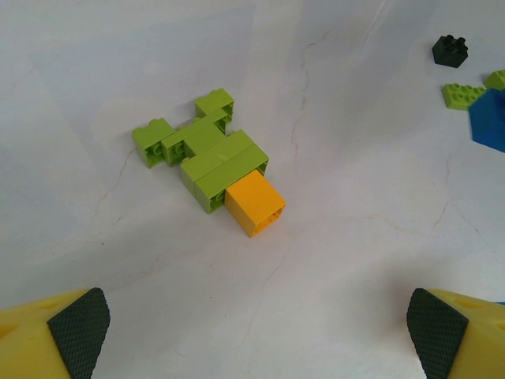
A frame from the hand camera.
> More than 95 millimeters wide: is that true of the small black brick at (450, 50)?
Nope
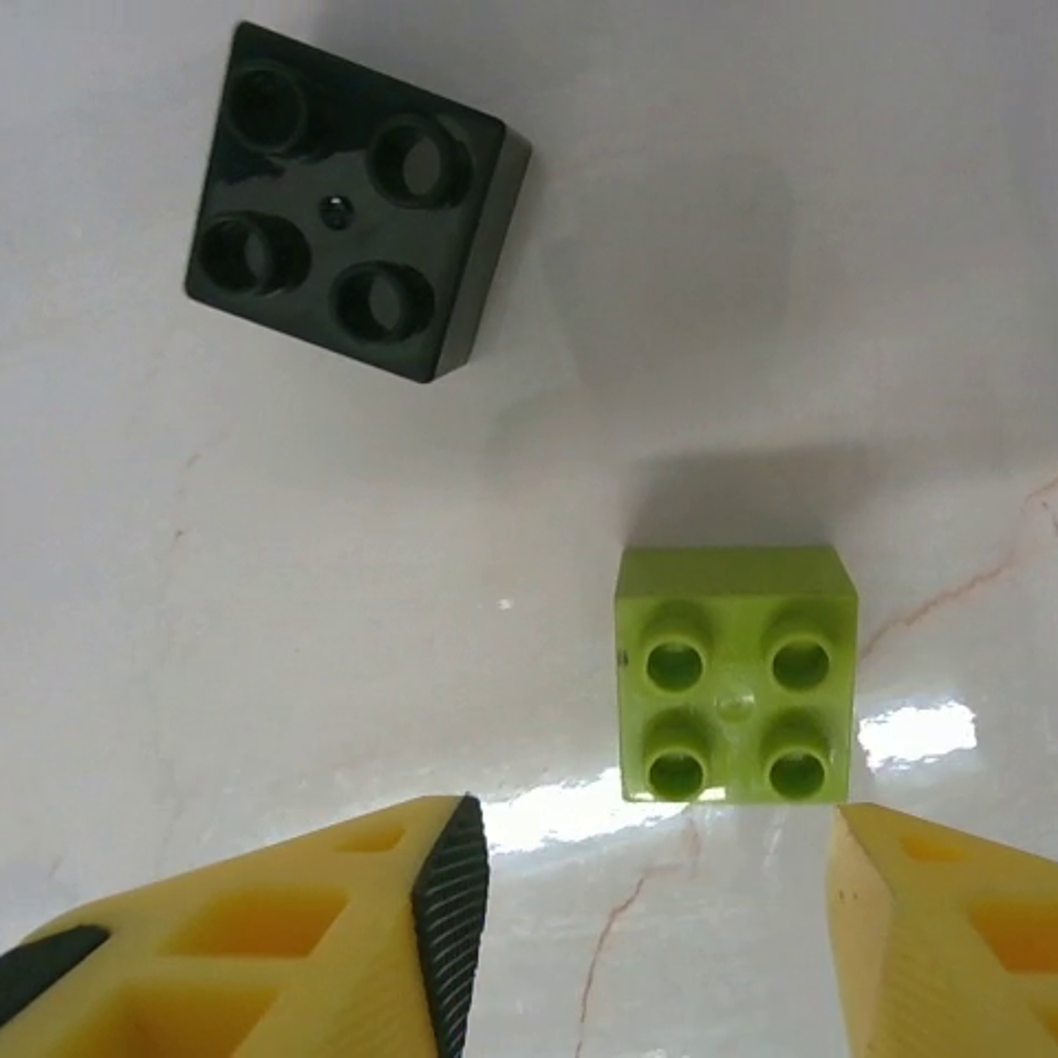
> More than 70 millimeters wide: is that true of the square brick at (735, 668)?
Nope
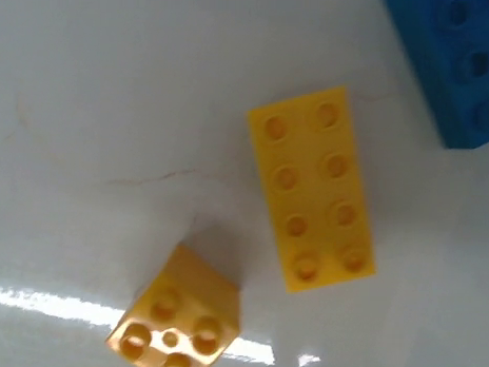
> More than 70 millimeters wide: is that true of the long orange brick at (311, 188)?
Nope
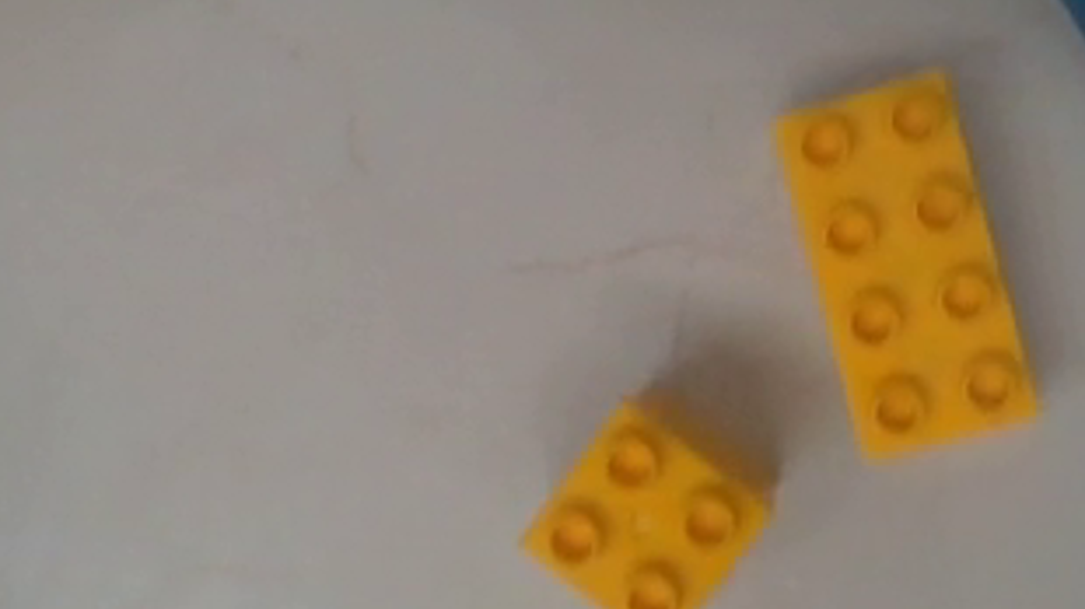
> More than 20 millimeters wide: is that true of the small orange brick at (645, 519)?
Yep
